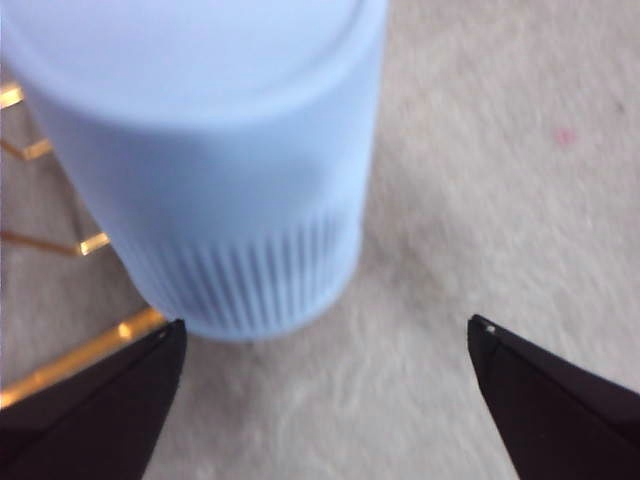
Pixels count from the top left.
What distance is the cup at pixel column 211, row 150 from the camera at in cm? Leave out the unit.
9.8
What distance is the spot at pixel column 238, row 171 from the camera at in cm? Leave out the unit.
10.4
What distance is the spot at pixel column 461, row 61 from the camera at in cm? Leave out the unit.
23.8
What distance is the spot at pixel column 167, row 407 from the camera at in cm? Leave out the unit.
11.9
